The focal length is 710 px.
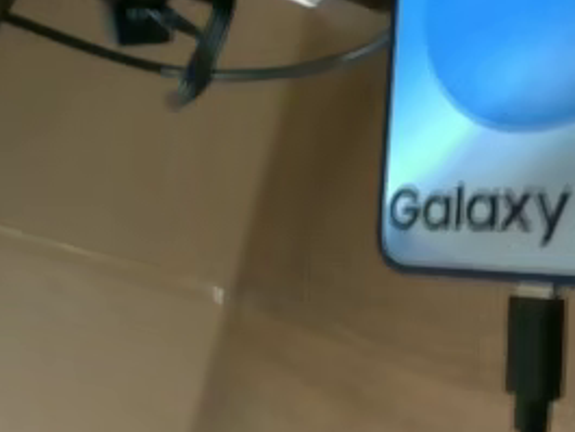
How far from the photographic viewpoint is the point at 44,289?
841mm

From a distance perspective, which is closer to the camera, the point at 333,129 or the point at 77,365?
the point at 333,129

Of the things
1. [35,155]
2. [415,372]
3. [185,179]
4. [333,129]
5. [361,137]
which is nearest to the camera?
[415,372]

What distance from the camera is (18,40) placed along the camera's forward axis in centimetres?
84.8

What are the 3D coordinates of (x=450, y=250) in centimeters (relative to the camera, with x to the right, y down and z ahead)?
(3.2, 0.7, 13.8)

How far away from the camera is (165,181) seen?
2.925 ft

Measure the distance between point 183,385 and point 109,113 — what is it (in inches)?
13.81

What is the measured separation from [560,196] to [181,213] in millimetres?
794

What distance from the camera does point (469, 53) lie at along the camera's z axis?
14.1cm

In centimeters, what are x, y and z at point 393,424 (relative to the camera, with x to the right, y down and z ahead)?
(7.5, 14.6, 49.2)

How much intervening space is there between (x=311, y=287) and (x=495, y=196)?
0.563m

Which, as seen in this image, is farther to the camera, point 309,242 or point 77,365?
point 77,365

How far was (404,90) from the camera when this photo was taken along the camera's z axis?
0.153 m

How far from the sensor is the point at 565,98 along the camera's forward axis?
0.124 meters

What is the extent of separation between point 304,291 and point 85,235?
30.9cm

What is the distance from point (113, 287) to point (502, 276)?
78.1cm

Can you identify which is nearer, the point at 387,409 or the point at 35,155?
the point at 387,409

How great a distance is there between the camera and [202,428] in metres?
0.853

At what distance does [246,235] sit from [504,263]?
2.617ft

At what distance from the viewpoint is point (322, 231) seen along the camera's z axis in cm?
70.9

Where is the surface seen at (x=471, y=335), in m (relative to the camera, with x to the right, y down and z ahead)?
(0.116, 0.075, 0.443)

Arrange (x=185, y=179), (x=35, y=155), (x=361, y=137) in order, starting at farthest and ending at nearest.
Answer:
(x=185, y=179) > (x=35, y=155) > (x=361, y=137)

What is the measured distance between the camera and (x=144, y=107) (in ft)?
2.915
